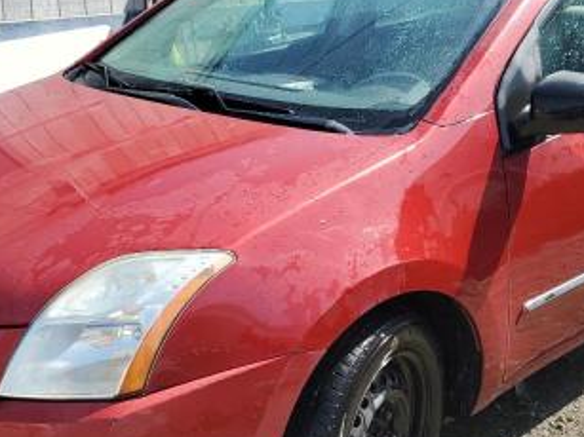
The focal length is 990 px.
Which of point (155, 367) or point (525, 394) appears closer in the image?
point (155, 367)

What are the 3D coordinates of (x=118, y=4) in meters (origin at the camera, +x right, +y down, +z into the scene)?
(-1.22, -1.50, 7.13)

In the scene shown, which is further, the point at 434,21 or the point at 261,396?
the point at 434,21

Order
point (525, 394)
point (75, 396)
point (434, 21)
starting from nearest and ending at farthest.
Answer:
point (75, 396) < point (434, 21) < point (525, 394)

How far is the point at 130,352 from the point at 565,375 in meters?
2.19

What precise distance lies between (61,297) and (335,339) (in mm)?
615

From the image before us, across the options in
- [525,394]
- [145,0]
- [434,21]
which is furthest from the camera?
[145,0]

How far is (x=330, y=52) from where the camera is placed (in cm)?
296

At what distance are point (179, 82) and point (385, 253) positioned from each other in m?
1.06

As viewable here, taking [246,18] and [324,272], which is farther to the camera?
[246,18]

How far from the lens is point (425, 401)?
267 centimetres

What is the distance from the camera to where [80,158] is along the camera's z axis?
2550 millimetres

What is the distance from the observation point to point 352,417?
235 cm

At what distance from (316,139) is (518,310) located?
2.56 feet

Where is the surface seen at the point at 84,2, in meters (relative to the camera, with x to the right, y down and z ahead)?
(-1.41, -1.47, 6.90)

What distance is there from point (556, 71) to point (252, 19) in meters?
1.02

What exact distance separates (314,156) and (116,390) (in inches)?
30.8

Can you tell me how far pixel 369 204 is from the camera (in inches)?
92.4

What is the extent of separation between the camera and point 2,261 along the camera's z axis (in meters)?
2.13

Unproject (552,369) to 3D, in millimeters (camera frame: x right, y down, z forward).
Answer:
(993, 576, 3724)

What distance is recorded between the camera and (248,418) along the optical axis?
2108 millimetres

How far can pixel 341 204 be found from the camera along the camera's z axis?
230 cm

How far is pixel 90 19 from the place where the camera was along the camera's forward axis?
6.94m
